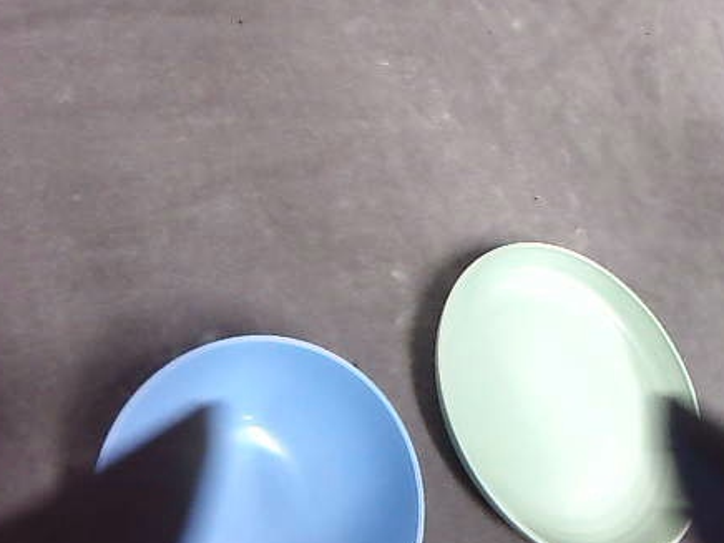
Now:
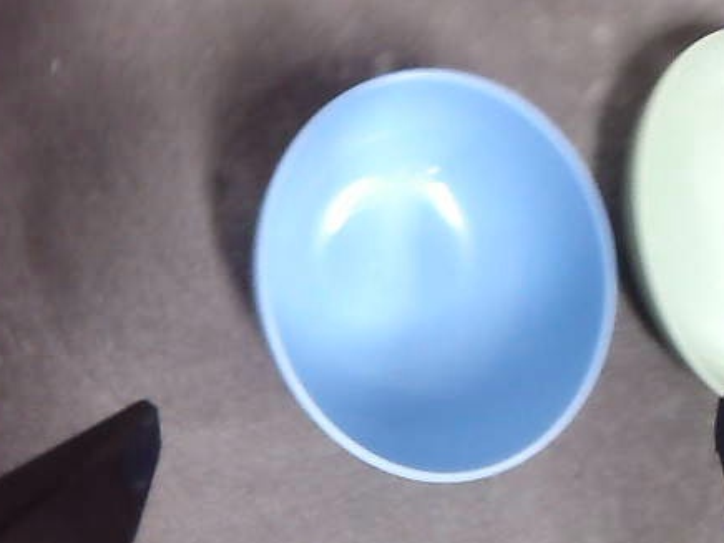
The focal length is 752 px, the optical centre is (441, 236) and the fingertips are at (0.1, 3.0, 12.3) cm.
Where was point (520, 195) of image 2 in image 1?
[334, 422]
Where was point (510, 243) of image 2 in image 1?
[334, 466]
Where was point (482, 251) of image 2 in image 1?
[307, 483]
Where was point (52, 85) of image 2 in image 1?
out of view
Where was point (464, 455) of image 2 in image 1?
out of view
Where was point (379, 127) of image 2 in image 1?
[199, 392]
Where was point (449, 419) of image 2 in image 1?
out of view
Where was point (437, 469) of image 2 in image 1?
out of view
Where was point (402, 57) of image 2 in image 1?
[225, 330]
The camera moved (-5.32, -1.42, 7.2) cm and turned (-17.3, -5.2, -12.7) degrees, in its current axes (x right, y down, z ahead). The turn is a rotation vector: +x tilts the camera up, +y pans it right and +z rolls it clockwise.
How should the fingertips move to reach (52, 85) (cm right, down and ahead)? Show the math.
In image 1: out of view, so can't triangulate
Depth by eye ≈ 24.7 cm
Right of the camera = (x − centre x) × depth / focal length = (52 − 441) × 24.7 / 752 = -12.8 cm
Down from the camera = (y − centre y) × depth / focal length = (85 − 236) × 24.7 / 752 = -5.0 cm
From the fingertips = (right, down, depth) − fingertips = (-12.8, -5.0, 24.7) − (0.1, 3.0, 12.3) = (-12.9, -8.0, 12.4) cm
Between the fingers? no
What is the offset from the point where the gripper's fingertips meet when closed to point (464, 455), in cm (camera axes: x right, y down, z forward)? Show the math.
In image 1: out of view, so can't triangulate
Depth by eye ≈ 25.5 cm
Right of the camera = (x − centre x) × depth / focal length = (464 − 441) × 25.5 / 752 = 0.8 cm
Down from the camera = (y − centre y) × depth / focal length = (455 − 236) × 25.5 / 752 = 7.4 cm
From the fingertips = (right, down, depth) − fingertips = (0.8, 7.4, 25.5) − (0.1, 3.0, 12.3) = (0.7, 4.4, 13.2) cm
Between the fingers? no
